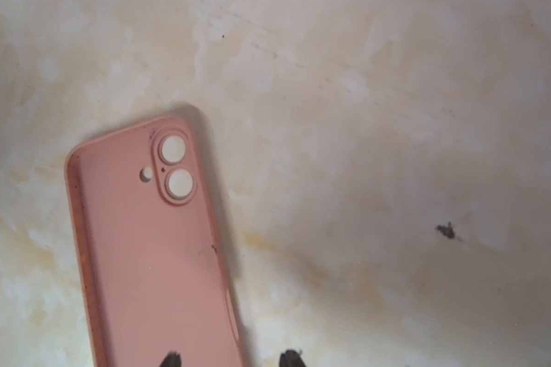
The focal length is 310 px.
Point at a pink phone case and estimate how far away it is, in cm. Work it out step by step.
Position in the image: (151, 261)
Edges: (84, 300), (225, 276)
Size in the image = √((225 − 84)² + (300 − 276)²) = 143 px
Actual size ≈ 7.5 cm
Distance from the camera = focal length × actual size / size in the image = 310 × 7.5 / 143 = 16.3 cm
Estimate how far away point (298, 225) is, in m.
0.150
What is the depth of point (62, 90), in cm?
18.3
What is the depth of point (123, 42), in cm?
17.8
